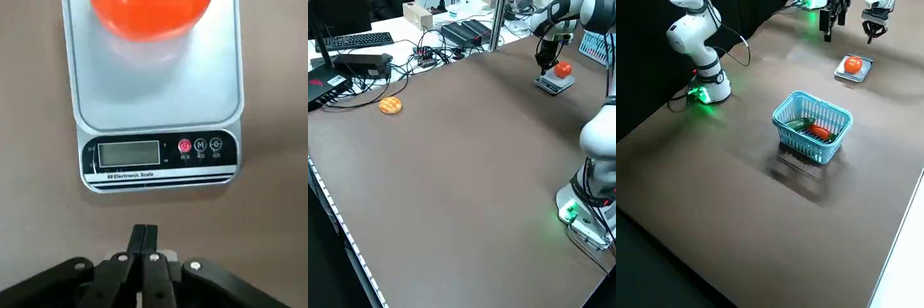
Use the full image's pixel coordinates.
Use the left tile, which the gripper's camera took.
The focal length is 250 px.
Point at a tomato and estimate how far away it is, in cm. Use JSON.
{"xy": [149, 16], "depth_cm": 15.5}
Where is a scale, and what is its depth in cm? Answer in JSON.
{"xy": [155, 90], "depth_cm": 20.8}
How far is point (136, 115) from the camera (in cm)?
20.8
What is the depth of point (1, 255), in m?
0.245
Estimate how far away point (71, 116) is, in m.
0.240
